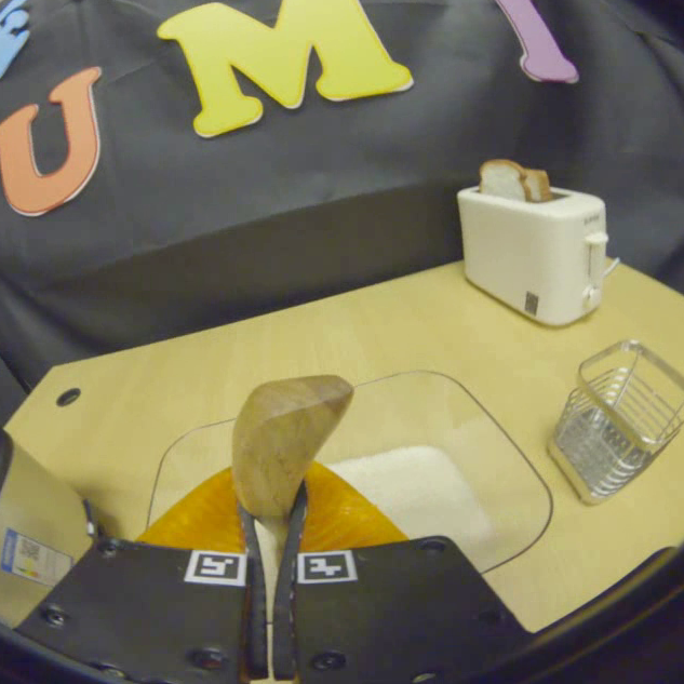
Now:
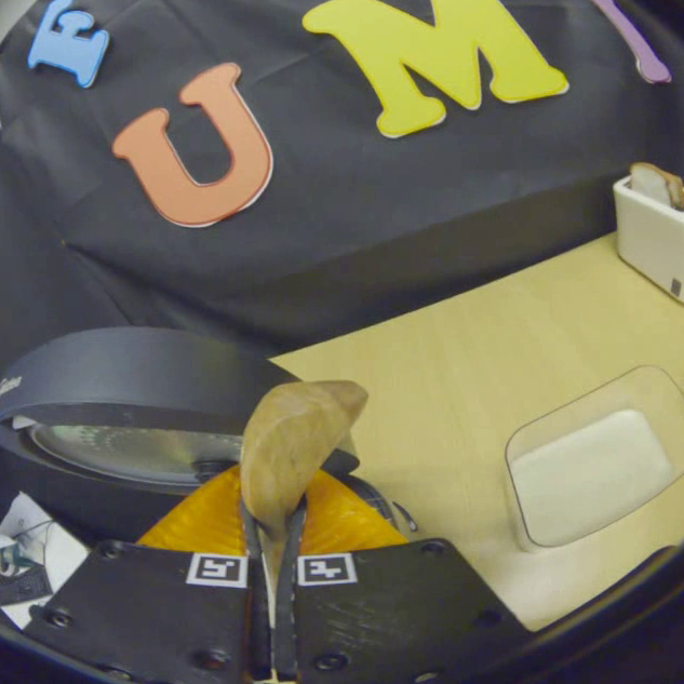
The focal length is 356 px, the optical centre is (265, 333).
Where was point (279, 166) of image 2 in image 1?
[103, 162]
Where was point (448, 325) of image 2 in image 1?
[238, 336]
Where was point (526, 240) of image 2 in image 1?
[349, 250]
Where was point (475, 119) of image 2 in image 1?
[295, 118]
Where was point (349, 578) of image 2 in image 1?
on the gripper
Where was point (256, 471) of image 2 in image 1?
moved
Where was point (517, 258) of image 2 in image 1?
[337, 271]
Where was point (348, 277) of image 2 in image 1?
[149, 279]
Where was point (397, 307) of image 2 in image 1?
[199, 318]
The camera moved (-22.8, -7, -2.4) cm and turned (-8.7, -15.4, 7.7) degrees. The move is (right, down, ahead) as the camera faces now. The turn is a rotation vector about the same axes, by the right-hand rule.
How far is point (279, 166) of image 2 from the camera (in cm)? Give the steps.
Match in image 1: (103, 162)
Lens distortion: too large to triangulate
Depth by eye ~ 56.9 cm
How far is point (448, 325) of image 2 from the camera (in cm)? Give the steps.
Match in image 1: (238, 336)
Lens distortion: too large to triangulate
Depth by eye ~ 58.8 cm
